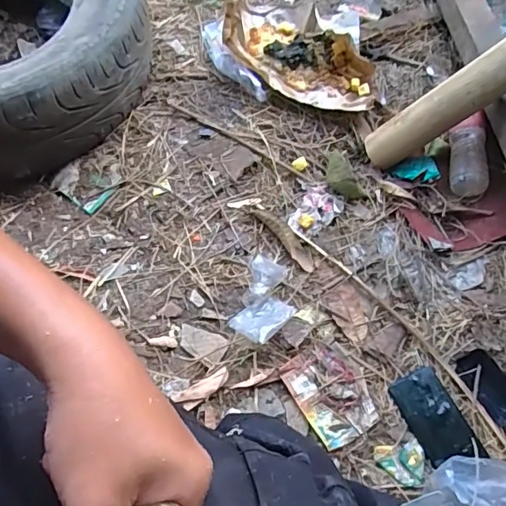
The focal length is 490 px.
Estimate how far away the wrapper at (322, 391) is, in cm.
73.6
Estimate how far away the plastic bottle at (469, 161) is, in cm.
91.4
